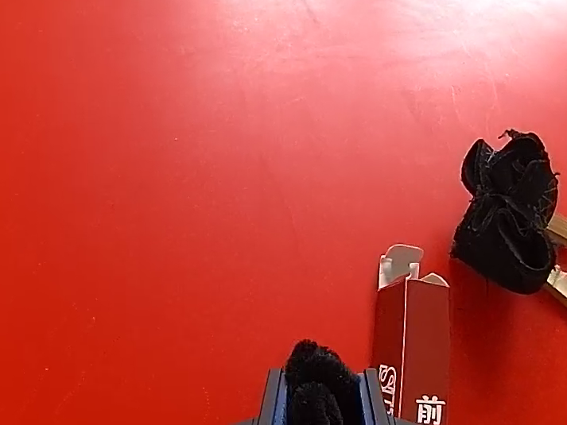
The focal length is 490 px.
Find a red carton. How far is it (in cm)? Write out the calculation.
Location: (412, 307)
Opposite edges: (373, 344), (449, 346)
Apparent size = √((449 − 373)² + (346 − 344)²) = 76 px
Physical size ≈ 2.6 cm
Depth = focal length × physical size / apparent size = 490 × 2.6 / 76 = 16.8 cm
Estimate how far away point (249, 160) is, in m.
0.201
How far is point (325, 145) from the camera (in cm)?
21.2
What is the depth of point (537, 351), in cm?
18.2
